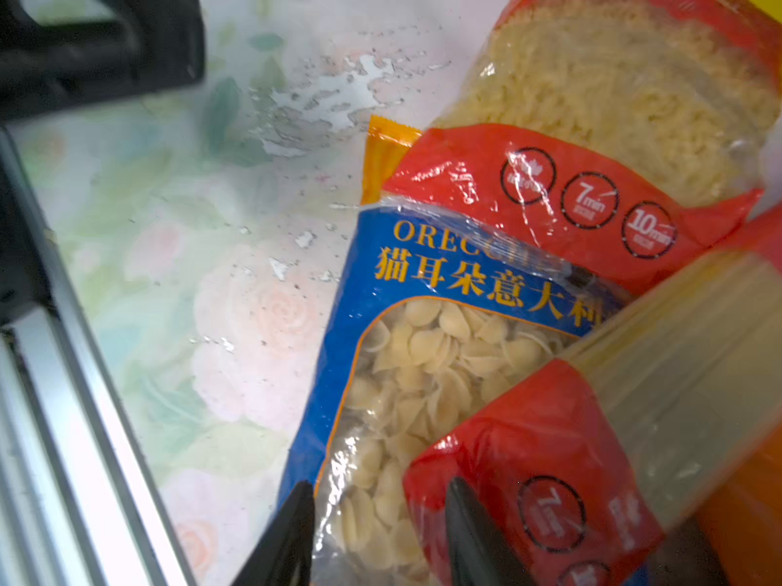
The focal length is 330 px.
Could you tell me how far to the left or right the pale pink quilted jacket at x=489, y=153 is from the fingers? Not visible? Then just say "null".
null
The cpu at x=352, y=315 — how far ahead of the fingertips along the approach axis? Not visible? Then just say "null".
null
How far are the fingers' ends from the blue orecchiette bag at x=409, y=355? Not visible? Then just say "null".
5.7 cm.
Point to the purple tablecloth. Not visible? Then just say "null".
null
